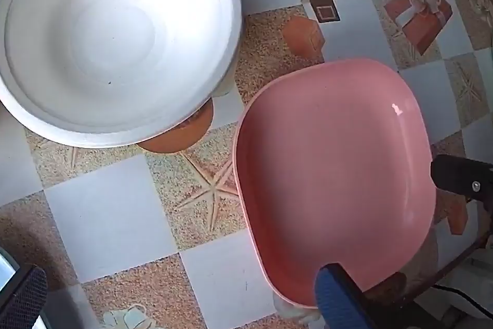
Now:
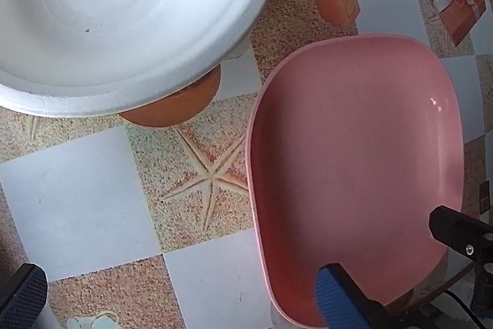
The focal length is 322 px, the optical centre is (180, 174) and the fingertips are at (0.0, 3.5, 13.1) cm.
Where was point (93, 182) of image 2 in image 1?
[123, 197]
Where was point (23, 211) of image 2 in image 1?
[66, 224]
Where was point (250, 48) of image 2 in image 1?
[235, 86]
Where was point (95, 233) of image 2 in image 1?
[125, 239]
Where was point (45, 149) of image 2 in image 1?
[83, 175]
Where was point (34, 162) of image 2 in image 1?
[74, 186]
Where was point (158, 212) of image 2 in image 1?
[173, 219]
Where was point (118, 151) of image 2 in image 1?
[139, 173]
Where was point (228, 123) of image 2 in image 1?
[222, 146]
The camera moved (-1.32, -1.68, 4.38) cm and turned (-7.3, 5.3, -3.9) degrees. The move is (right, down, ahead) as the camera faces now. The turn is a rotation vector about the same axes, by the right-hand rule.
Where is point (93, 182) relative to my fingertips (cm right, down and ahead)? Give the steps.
Same point in image 1: (123, 197)
Lens distortion: small
Without the rotation = (123, 197) rotated by (7.3, -5.3, 3.9) degrees = (92, 151)
Parallax in y = 151 - 182 = -31 px
Pixels from centre = 151 - 174 = -23 px
Depth = (focal length * move down - pixels from centre * move ahead) / parallax = (322 * (-1.68) - (-23) * 4.38) / (-31) = (-540.96 - (-100.74)) / (-31) = -440.22 / (-31) = 14.2 cm
Right of the camera = (x - centre x) * depth / focal length = (93 - 180) * 14.2 / 322 = -3.8 cm
Down from the camera = (y - centre y) * depth / focal length = (182 - 174) * 14.2 / 322 = 0.4 cm
From the fingertips = (right, down, depth) - fingertips = (-3.8, 0.4, 14.2) - (0.0, 3.5, 13.1) = (-3.8, -3.1, 1.1) cm
If I closed now, would that point be between the fingertips? no
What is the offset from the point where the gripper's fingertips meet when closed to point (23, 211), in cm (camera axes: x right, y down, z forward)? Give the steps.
Same point in image 1: (66, 224)
Lens distortion: noticeable, but triangulation still works here
Without the rotation = (66, 224) rotated by (7.3, -5.3, 3.9) degrees = (31, 175)
Parallax in y = 175 - 211 = -36 px
Pixels from centre = 175 - 174 = 1 px
Depth = (focal length * move down - pixels from centre * move ahead) / parallax = (322 * (-1.68) - 1 * 4.38) / (-36) = (-540.96 - 4.38) / (-36) = -545.34 / (-36) = 15.1 cm
Right of the camera ≈ -8.1 cm
Down from the camera ≈ 1.9 cm
From the fingertips = (right, down, depth) - fingertips = (-8.1, 1.9, 15.1) - (0.0, 3.5, 13.1) = (-8.1, -1.6, 2.0) cm
If I closed now, would that point be between the fingertips? no
